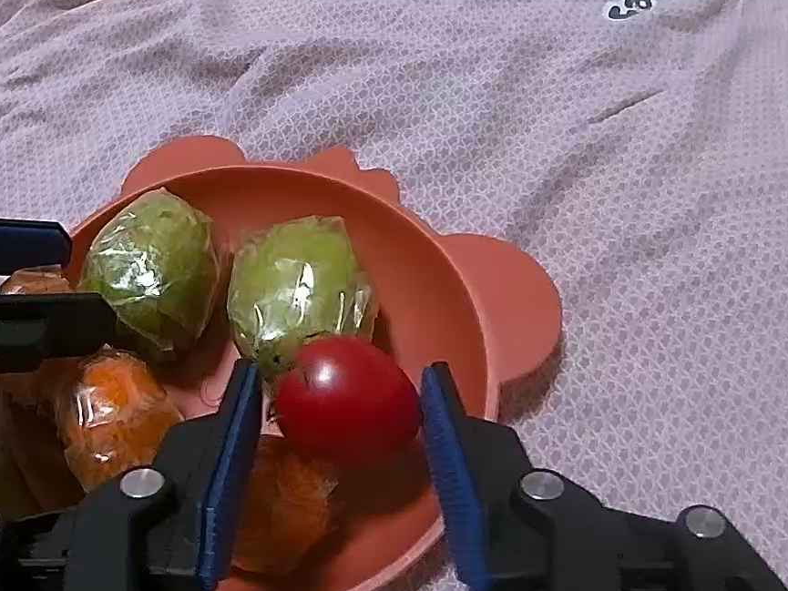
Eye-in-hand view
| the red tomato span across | 3 centimeters |
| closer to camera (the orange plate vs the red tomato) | The red tomato |
